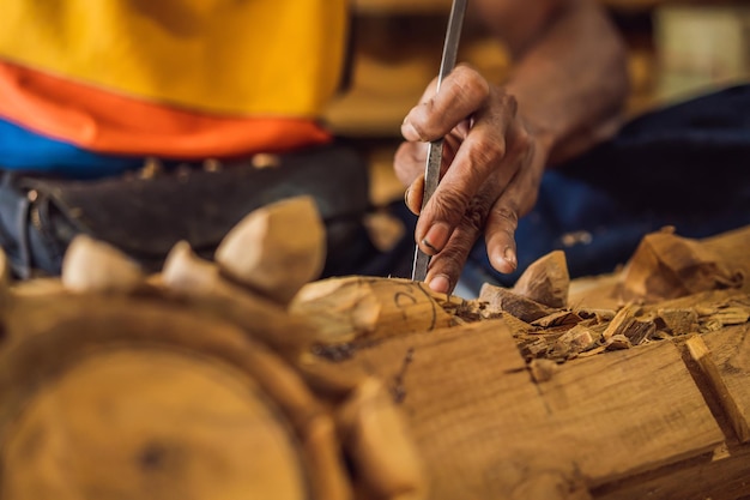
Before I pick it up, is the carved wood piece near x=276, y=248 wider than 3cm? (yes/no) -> yes
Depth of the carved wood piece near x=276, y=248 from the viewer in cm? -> approximately 76.5cm
